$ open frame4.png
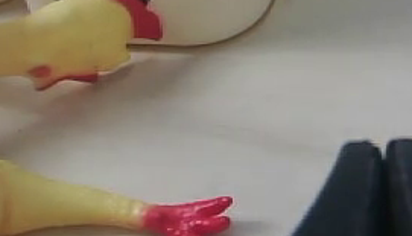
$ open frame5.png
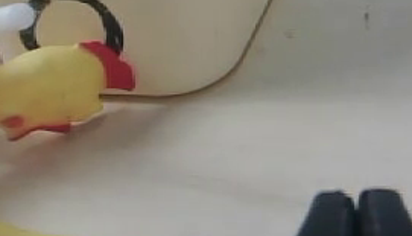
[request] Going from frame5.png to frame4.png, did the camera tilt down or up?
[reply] down
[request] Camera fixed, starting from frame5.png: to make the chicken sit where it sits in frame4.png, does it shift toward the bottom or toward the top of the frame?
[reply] toward the top
